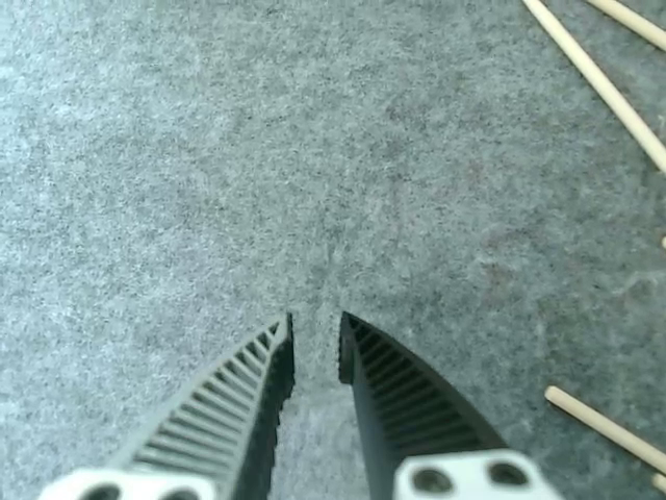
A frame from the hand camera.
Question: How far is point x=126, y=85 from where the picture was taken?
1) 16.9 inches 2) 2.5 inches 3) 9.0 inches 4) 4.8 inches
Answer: 3

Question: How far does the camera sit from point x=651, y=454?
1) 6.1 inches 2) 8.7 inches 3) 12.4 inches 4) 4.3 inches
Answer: 1

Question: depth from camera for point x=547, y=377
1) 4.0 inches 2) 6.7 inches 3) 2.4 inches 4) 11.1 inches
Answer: 2

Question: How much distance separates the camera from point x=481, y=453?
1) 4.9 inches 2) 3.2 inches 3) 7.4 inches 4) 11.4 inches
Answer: 2

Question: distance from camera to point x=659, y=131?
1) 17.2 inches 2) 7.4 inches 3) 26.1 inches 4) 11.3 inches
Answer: 2

